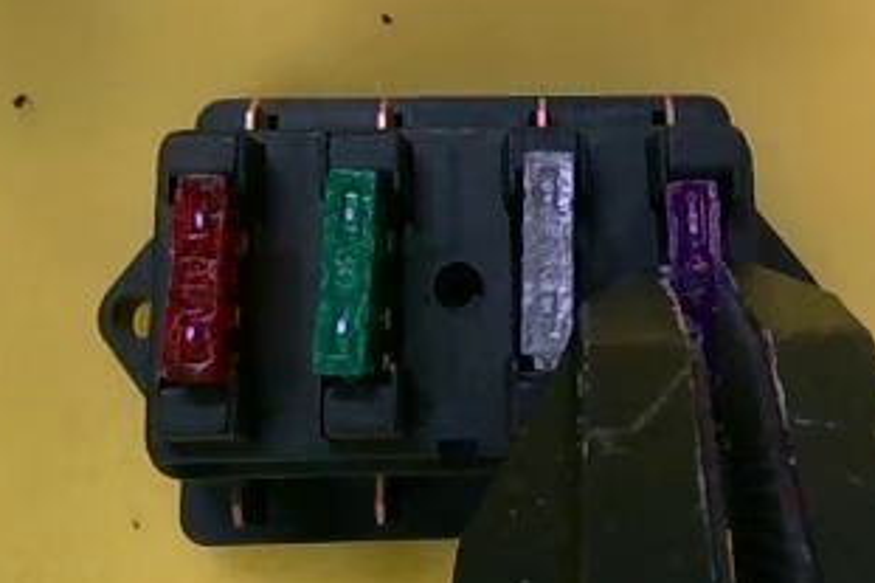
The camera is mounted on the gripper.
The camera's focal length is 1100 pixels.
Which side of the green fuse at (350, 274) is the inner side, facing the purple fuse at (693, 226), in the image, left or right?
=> right
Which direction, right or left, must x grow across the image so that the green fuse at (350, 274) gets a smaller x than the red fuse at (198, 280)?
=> left
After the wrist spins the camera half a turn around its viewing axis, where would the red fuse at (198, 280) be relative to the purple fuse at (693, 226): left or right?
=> right
